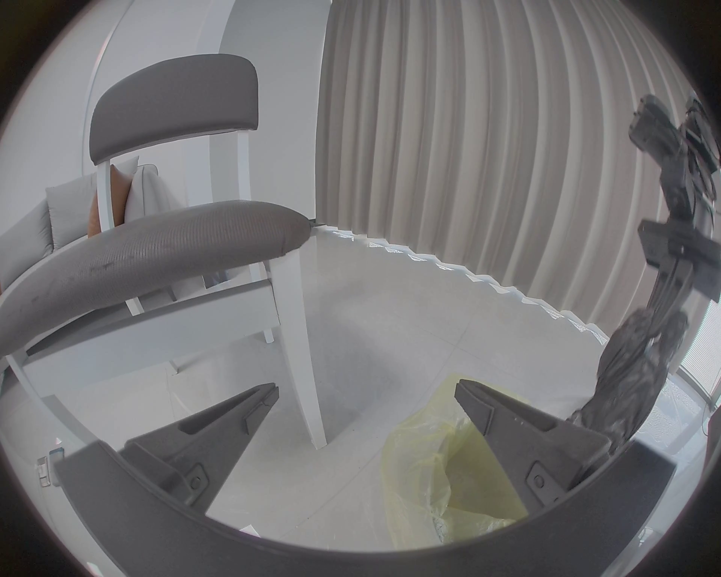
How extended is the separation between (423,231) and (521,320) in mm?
857

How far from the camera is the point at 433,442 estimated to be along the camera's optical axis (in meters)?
0.174

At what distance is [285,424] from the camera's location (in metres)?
0.384

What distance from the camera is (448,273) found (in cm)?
121.2

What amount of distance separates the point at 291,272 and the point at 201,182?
981 millimetres

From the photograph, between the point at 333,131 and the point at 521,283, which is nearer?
the point at 521,283

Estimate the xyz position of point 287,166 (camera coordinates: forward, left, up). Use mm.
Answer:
(1589, 695, 1172)

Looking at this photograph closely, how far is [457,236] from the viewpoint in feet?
3.918

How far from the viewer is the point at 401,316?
2.583 ft

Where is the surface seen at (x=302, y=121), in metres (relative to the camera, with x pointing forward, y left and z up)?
(1.476, 0.566, 1.640)

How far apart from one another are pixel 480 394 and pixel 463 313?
0.866m

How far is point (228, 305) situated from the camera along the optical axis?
134mm

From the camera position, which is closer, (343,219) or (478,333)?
(478,333)

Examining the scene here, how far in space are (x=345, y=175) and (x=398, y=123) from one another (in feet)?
2.171

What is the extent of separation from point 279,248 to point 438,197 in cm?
137.0

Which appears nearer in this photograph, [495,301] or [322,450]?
[322,450]

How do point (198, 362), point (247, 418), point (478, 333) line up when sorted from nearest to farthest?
point (247, 418)
point (198, 362)
point (478, 333)

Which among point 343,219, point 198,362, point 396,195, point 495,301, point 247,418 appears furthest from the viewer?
point 343,219

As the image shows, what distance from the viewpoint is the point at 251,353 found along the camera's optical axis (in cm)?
55.9

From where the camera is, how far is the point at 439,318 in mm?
783

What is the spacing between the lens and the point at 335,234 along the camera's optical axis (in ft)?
6.232

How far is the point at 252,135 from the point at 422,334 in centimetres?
192.9

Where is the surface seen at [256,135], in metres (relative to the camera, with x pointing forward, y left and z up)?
(1.256, 0.887, 1.308)
